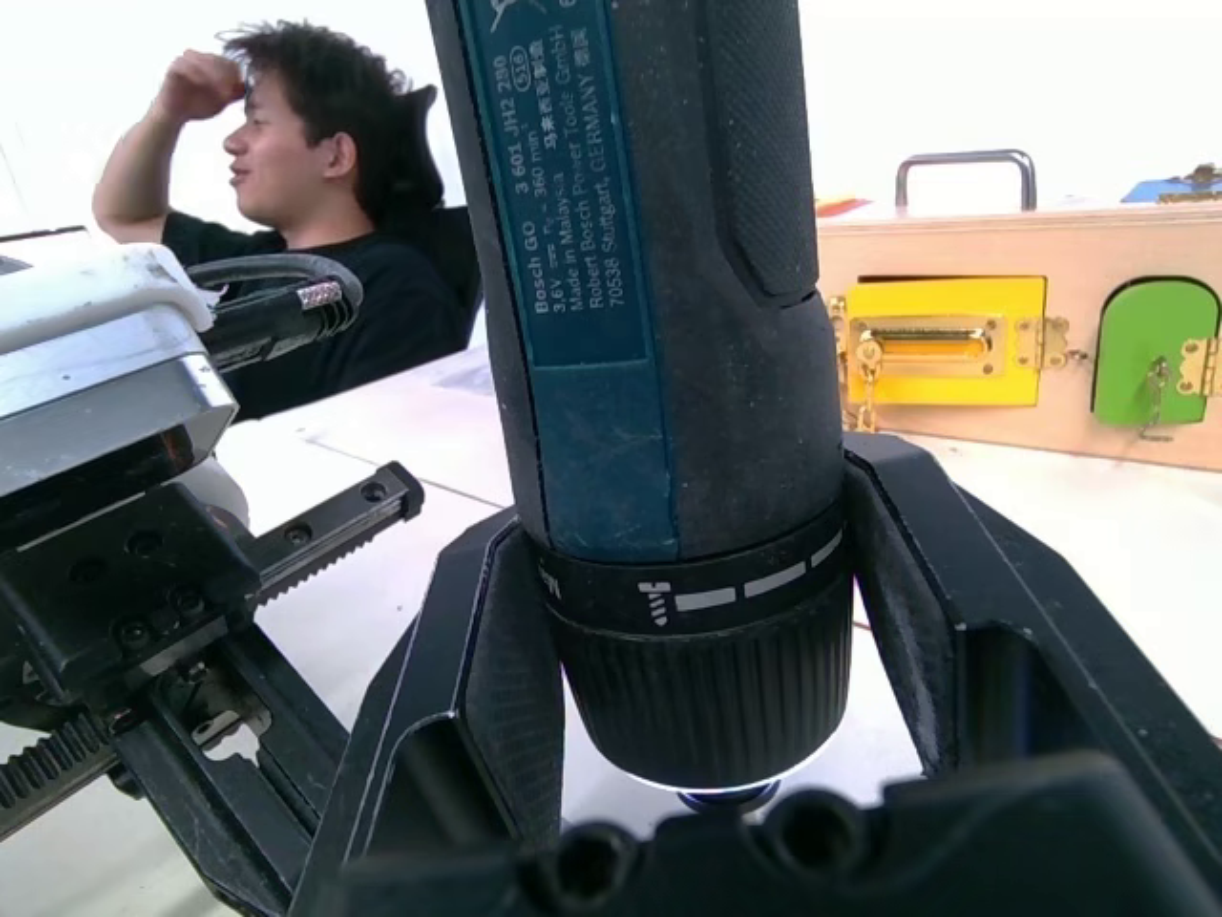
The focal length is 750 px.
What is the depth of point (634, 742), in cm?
8.5
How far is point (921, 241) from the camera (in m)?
0.365
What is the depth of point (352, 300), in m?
0.137
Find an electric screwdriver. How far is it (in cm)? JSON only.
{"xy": [634, 144], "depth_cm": 6.2}
